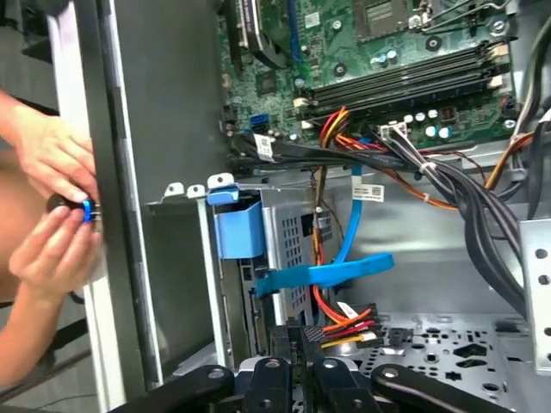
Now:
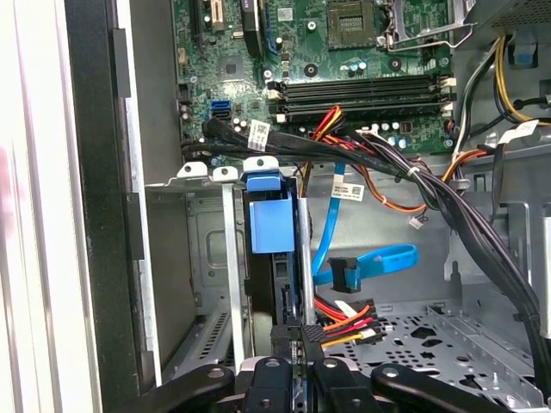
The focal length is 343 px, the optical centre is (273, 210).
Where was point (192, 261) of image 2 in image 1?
hidden
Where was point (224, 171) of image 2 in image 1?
[195, 189]
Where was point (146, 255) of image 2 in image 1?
[143, 258]
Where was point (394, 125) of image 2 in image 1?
[431, 113]
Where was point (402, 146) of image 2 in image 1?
[444, 136]
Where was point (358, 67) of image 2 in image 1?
[386, 57]
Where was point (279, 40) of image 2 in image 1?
[303, 47]
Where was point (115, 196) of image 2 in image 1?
[118, 214]
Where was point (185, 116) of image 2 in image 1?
[230, 134]
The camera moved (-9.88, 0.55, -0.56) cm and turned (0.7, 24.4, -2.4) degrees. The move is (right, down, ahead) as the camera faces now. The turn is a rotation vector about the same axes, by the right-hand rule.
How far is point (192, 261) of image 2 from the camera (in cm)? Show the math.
Same point in image 1: hidden, so can't triangulate
Depth by eye ≈ 32.3 cm
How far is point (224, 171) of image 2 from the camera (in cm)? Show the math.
Same point in image 1: (195, 189)
Lens distortion: small
Corrected for the turn = (195, 189) rotated by (-0.7, -24.4, 2.4) degrees = (14, 182)
Disparity in x = 14 − 224 = -210 px
Pixels from centre = 14 − 273 = -259 px
Depth = (focal length × move right − pixels from centre × move ahead) / disparity = (343 × (-9.88) − (-259) × (-0.56)) / (-210) = (-3388.84 − 145.04) / (-210) = -3533.88 / (-210) = 16.8 cm
